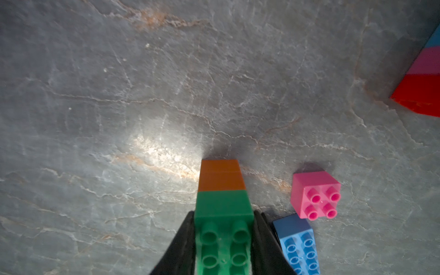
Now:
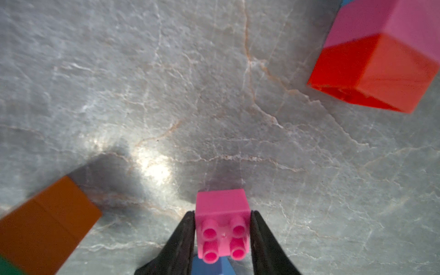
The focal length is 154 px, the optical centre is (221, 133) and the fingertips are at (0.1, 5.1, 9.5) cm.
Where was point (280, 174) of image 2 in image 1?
[356, 161]
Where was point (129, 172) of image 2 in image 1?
[255, 150]
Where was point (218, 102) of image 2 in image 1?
[328, 106]
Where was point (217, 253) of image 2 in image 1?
[317, 213]
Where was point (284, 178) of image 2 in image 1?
[358, 164]
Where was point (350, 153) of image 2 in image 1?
[408, 149]
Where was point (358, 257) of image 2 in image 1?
[398, 232]
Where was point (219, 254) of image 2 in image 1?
[318, 214]
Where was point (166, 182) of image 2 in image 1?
[278, 160]
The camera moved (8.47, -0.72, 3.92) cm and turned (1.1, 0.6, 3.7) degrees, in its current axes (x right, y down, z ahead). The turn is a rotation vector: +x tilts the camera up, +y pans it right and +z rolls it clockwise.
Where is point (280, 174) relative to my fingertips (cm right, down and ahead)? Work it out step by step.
In image 1: (356, 161)
Lens distortion: small
Corrected for the turn = (356, 161) rotated by (-1.1, -0.6, -3.7) degrees = (355, 155)
Shift in x = 355 - 280 = 75 px
Pixels from centre = 355 - 221 = 134 px
Depth = (focal length * move right - pixels from centre * move ahead) / shift = (154 * 8.47 - 134 * 3.92) / 75 = (1304.38 - 525.28) / 75 = 779.1 / 75 = 10.4 cm
Right of the camera ≈ 4.0 cm
Down from the camera ≈ 2.6 cm
Offset = (right, down, depth) - fingertips = (4.0, 2.6, 10.4) - (0.1, 5.1, 9.5) = (3.9, -2.5, 0.9) cm
Would the fingertips close on that exact spot? no
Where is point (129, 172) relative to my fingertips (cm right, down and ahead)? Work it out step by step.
In image 1: (255, 150)
Lens distortion: small
Corrected for the turn = (255, 150) rotated by (-1.1, -0.6, -3.7) degrees = (255, 151)
Shift in x = 255 - 129 = 126 px
Pixels from centre = 255 - 221 = 34 px
Depth = (focal length * move right - pixels from centre * move ahead) / shift = (154 * 8.47 - 34 * 3.92) / 126 = (1304.38 - 133.28) / 126 = 1171.1 / 126 = 9.3 cm
Right of the camera ≈ -5.5 cm
Down from the camera ≈ 2.2 cm
Offset = (right, down, depth) - fingertips = (-5.5, 2.2, 9.3) - (0.1, 5.1, 9.5) = (-5.6, -2.9, -0.2) cm
Would the fingertips close on that exact spot? no
